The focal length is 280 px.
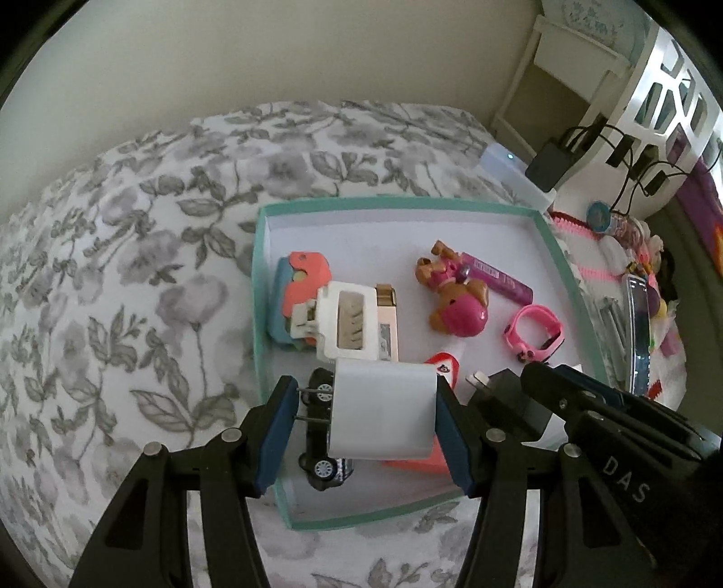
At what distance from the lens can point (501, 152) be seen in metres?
0.303

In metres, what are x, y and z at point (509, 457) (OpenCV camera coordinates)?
(0.043, 0.042, 0.063)

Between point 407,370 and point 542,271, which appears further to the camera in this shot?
point 542,271

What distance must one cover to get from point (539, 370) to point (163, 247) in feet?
1.025

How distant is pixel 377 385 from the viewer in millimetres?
104

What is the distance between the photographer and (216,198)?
0.788 feet

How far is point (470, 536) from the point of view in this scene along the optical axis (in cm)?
14.6

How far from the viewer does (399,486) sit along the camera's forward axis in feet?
0.529

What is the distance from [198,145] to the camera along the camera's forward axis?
27.7cm

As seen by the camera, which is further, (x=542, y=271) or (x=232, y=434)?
(x=542, y=271)

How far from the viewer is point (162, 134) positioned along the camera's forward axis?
0.288m

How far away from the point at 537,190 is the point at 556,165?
0.048m

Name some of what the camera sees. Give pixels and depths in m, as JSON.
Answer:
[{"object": "white charger", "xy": [382, 411], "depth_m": 0.100}, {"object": "teal tray", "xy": [259, 289], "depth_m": 0.182}]

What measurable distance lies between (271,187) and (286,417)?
23.6 centimetres

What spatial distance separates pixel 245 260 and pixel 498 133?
568mm

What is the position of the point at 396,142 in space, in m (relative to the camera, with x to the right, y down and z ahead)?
(0.047, -0.219, 0.311)

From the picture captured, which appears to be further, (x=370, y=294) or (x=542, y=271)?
(x=542, y=271)

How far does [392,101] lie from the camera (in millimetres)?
402
